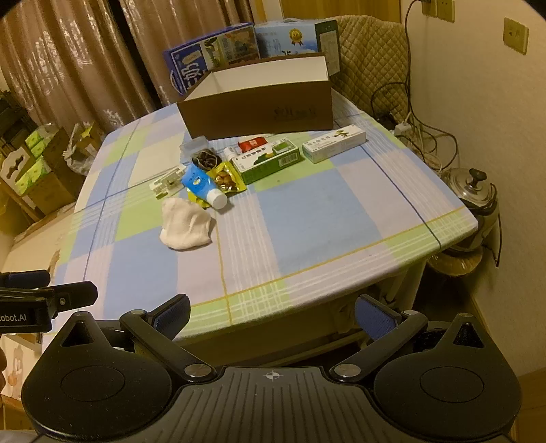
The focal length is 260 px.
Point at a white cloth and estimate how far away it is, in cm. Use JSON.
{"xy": [186, 223], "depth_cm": 37.6}
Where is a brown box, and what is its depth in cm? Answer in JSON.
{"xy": [277, 94], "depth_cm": 46.3}
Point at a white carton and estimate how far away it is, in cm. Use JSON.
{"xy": [321, 148], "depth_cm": 43.9}
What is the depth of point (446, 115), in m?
0.722
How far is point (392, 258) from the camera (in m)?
0.309
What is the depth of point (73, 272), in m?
0.411
